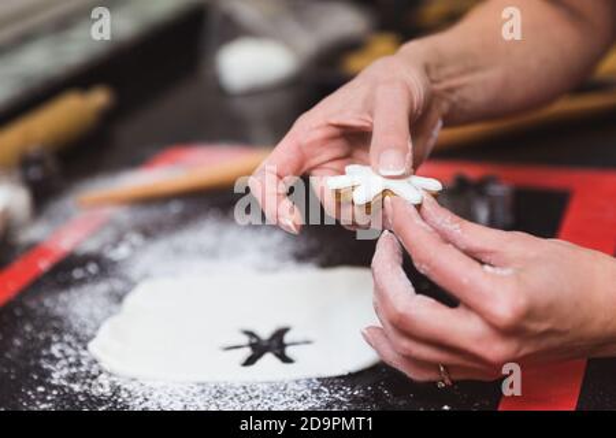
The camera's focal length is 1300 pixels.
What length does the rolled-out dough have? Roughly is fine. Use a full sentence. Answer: Tip to tip, the rolled-out dough measures about 19 cm.
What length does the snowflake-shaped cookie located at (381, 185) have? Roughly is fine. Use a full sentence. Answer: Tip to tip, the snowflake-shaped cookie located at (381, 185) measures about 7 cm.
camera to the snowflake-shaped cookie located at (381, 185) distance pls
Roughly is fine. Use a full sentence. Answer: The snowflake-shaped cookie located at (381, 185) is at a depth of 79 cm.
